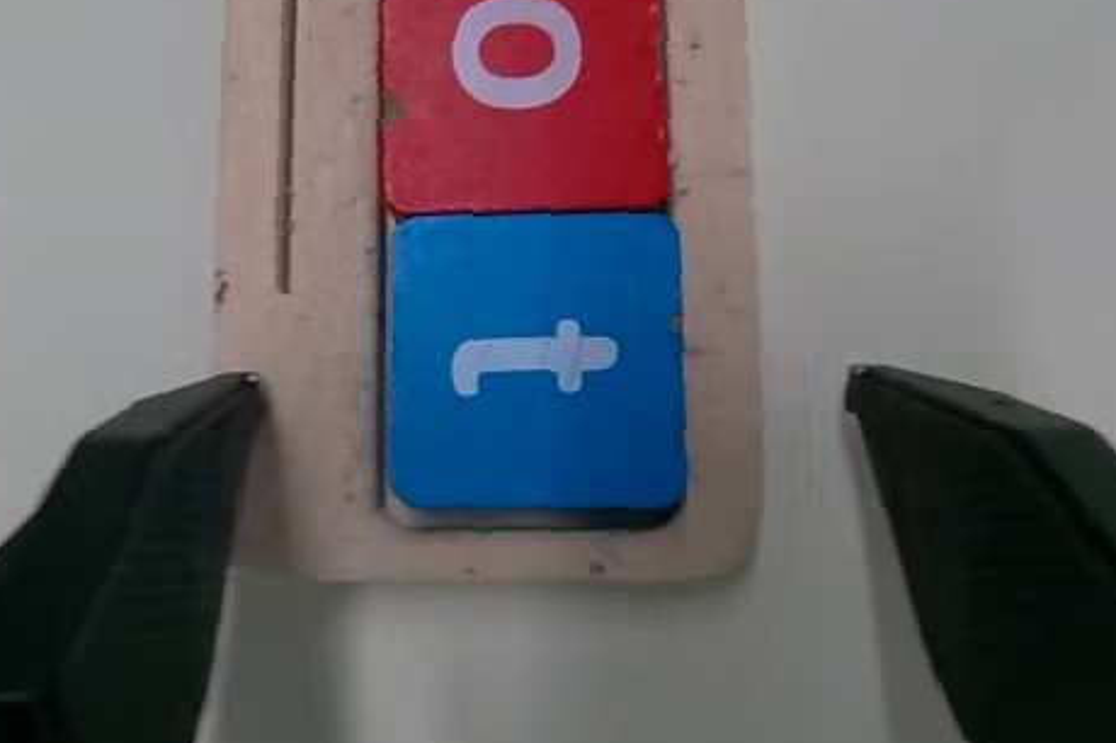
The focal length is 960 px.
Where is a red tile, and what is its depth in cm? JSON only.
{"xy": [539, 117], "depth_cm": 10.4}
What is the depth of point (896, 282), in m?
0.12
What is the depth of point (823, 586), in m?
0.11
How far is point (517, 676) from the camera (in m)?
0.11
